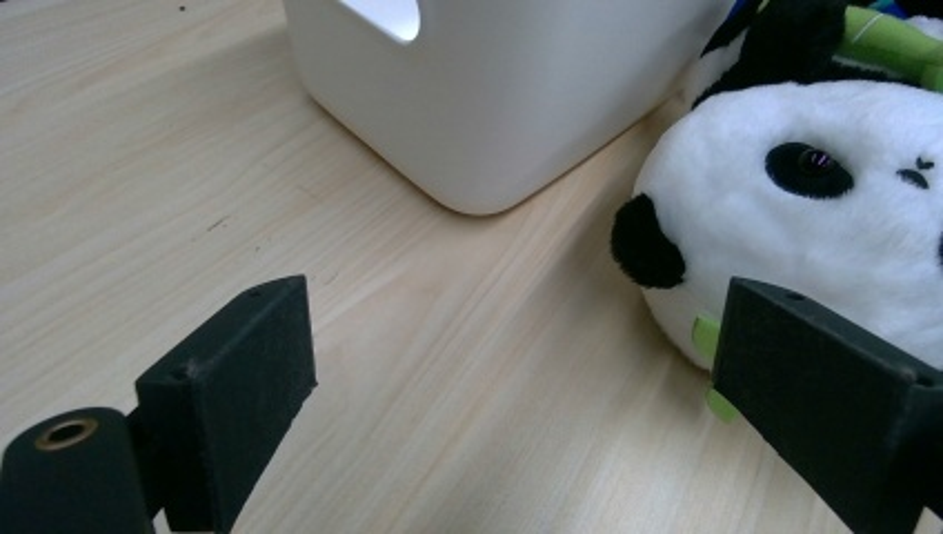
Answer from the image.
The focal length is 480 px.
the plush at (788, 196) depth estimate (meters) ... 0.16
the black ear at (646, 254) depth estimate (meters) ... 0.18
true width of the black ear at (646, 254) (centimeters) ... 2
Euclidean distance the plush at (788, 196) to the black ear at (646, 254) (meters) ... 0.05
